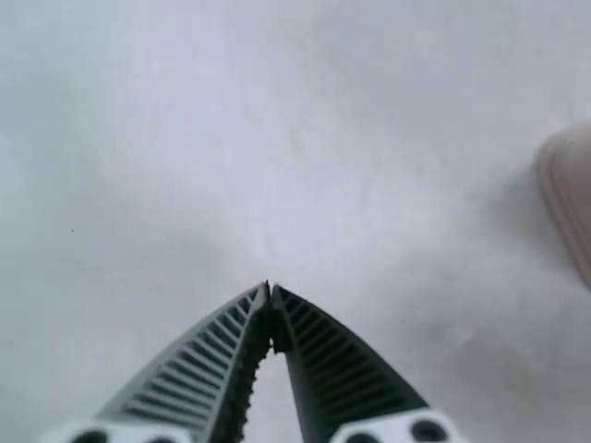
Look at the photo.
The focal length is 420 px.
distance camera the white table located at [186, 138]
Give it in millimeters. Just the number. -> 155
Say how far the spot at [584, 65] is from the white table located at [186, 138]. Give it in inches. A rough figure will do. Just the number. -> 6
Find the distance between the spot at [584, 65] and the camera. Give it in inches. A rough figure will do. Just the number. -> 6
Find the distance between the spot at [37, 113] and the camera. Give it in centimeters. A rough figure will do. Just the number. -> 16
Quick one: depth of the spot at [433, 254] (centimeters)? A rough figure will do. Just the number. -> 15
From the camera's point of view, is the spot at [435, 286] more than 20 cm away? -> No.
